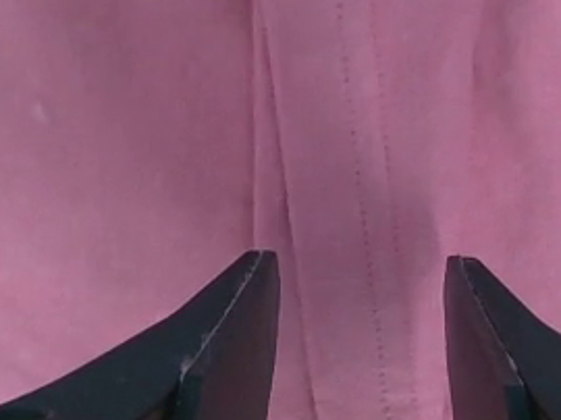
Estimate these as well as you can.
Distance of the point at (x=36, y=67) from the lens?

16.3 centimeters.

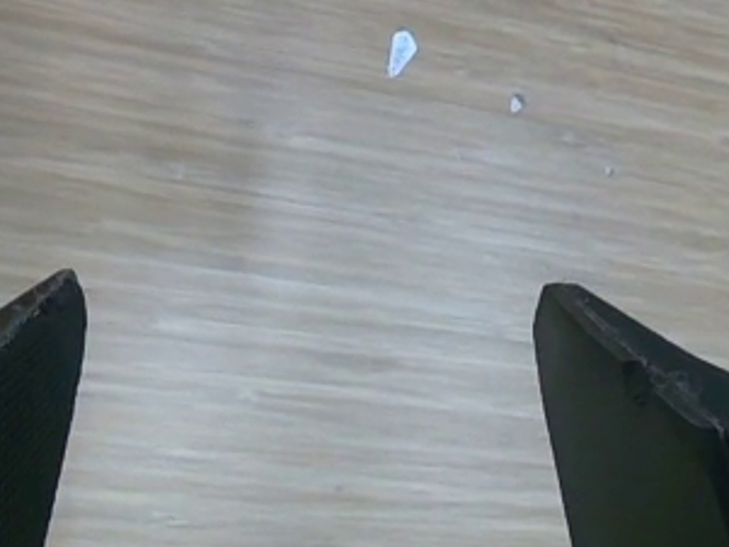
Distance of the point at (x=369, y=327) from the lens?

33.7 centimeters.

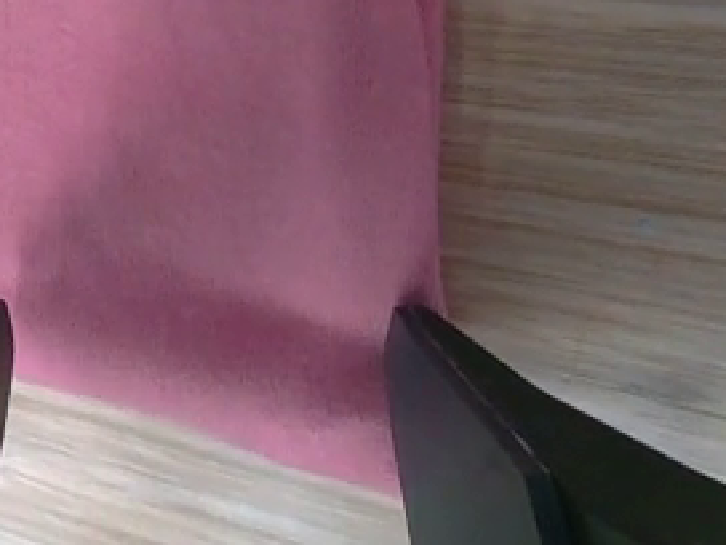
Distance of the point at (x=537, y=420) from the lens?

10.3 centimeters.

